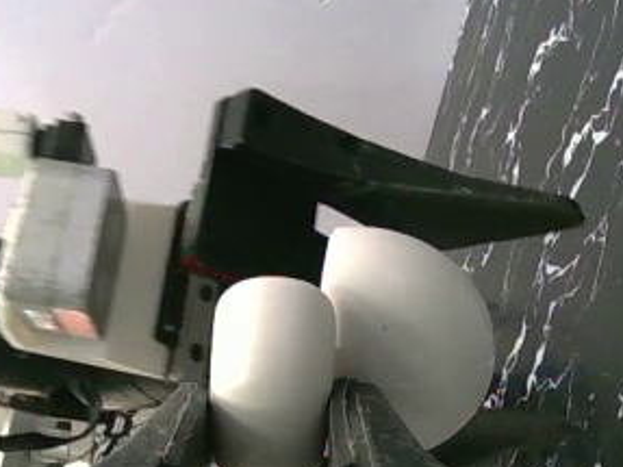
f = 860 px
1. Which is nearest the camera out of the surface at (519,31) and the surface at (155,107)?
That would be the surface at (519,31).
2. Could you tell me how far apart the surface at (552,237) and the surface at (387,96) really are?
Looks like 40.6 cm.
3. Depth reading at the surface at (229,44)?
Estimated at 82.2 cm.
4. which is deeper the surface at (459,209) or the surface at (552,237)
The surface at (552,237) is the more distant one.
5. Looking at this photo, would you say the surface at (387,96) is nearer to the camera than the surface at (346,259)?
no
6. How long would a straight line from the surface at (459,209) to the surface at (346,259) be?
15.2 cm
